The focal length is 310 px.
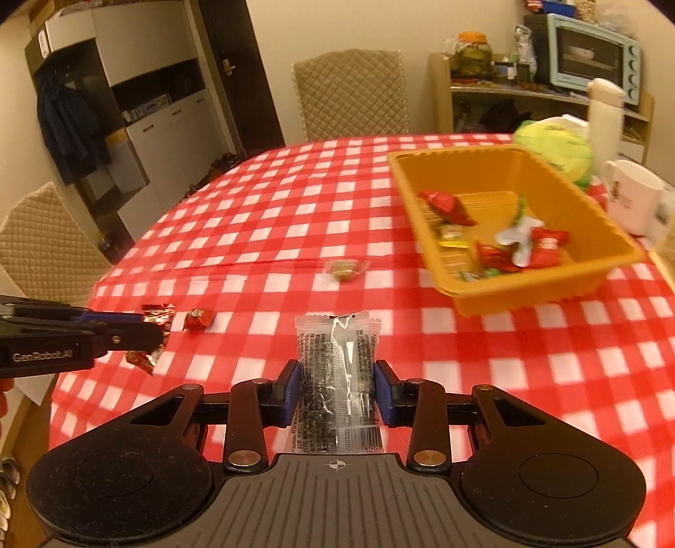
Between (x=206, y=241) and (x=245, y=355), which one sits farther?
(x=206, y=241)

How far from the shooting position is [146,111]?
2.017 metres

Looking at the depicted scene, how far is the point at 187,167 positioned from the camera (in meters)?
2.409

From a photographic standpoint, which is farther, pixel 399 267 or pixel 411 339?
pixel 399 267

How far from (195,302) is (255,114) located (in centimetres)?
312.9

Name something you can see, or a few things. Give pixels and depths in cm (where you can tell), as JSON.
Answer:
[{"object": "white mug", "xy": [630, 199]}, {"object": "small red wrapped candy", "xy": [198, 318], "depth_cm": 30.9}, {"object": "green-yellow bag", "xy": [552, 146], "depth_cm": 34.8}, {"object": "pale clear-wrapped sweet", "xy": [344, 269]}, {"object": "toaster oven", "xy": [591, 55]}, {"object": "orange tray", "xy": [536, 291]}]

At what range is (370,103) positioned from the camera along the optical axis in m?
1.070

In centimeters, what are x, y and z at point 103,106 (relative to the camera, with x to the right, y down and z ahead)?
(-167.4, -132.9, 148.9)

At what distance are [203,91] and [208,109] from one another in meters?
0.202

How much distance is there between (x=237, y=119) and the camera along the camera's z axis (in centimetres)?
287.0

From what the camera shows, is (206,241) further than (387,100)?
No

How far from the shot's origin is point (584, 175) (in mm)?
331

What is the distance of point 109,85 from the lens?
4.581 ft

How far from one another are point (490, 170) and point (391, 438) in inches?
15.07

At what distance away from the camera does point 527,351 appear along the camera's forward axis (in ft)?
0.747

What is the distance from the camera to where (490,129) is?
1.107 metres

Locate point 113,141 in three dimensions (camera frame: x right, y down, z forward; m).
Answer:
(-1.661, -1.114, 1.694)

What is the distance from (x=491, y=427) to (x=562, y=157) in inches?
18.20
